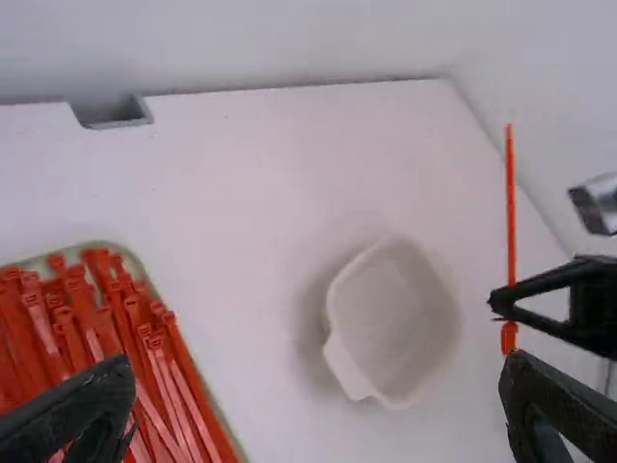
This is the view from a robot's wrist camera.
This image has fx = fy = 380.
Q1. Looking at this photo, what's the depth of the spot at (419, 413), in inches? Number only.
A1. 15.8

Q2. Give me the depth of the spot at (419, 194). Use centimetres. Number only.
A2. 59.5

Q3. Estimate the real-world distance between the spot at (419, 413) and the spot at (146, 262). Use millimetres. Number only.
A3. 317

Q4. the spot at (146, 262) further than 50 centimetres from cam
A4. No

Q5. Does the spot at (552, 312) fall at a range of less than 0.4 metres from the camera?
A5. No

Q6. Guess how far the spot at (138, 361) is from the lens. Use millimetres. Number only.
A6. 262

